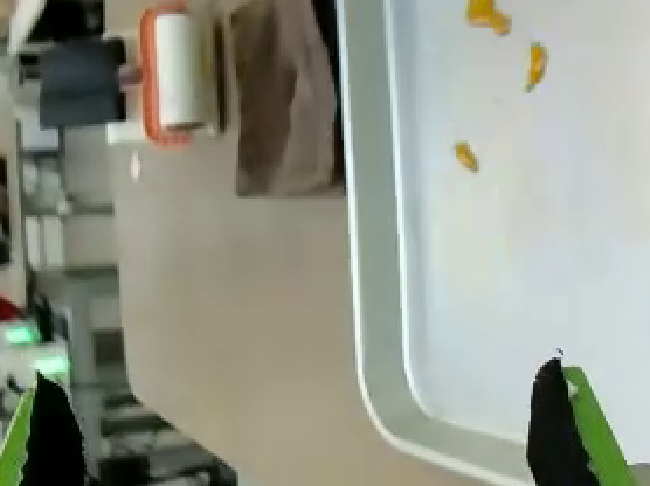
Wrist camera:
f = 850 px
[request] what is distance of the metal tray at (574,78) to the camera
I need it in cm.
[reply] 38.0
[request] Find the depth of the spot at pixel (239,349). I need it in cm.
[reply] 80.2
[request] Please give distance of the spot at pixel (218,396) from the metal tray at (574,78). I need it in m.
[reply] 0.585
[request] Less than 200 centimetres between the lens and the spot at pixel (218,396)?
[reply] yes
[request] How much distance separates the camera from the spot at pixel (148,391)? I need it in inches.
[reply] 44.3
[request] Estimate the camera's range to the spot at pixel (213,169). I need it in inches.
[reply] 32.2
